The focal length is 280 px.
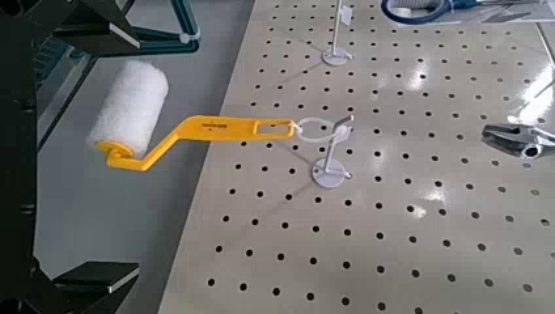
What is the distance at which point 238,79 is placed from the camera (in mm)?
369

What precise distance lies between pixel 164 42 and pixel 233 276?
8.90 inches

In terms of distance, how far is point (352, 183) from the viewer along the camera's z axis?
0.925 feet

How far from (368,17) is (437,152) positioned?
234mm

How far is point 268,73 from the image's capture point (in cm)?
36.9

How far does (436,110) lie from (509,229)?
139 millimetres

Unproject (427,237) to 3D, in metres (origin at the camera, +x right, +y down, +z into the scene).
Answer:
(0.133, 0.070, 0.251)

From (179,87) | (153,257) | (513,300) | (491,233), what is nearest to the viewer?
(513,300)

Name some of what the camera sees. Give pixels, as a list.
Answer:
- white peg hook [327, 148]

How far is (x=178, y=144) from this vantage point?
36.8 cm

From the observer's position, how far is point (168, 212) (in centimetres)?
32.1

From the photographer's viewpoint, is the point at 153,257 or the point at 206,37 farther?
the point at 206,37

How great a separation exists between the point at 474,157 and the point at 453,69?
0.413ft

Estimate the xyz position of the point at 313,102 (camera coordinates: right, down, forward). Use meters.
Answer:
(0.041, -0.067, 0.338)

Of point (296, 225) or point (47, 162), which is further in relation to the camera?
point (47, 162)

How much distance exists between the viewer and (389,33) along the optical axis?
1.275ft

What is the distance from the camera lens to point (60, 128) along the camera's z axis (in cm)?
39.9

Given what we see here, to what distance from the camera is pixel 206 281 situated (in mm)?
247
